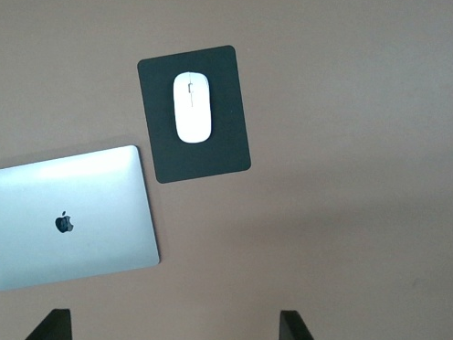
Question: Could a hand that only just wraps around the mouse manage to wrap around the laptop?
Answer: no

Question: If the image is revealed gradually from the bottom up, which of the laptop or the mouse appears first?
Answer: the laptop

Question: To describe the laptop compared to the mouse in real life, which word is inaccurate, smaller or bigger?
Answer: smaller

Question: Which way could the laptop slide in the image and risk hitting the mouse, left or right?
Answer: right

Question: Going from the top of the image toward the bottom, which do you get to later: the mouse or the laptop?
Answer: the laptop

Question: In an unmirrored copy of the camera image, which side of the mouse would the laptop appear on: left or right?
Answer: left

